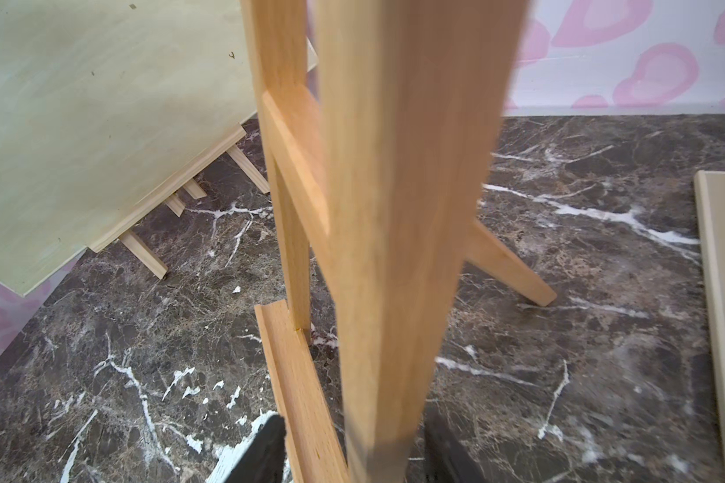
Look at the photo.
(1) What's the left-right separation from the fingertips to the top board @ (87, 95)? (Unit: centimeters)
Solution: Estimate: 27.7 centimetres left.
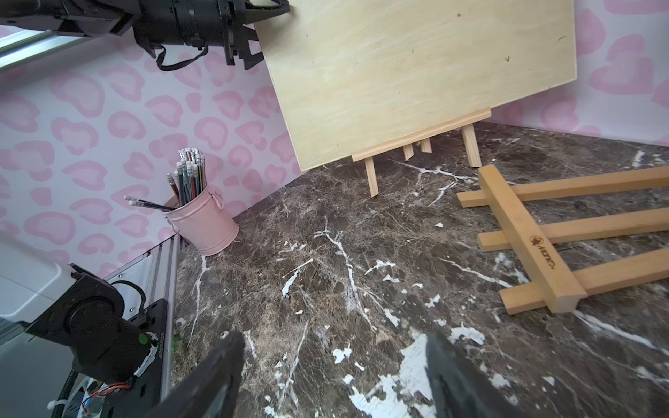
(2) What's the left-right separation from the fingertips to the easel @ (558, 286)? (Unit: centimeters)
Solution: Estimate: 19.2 centimetres right.
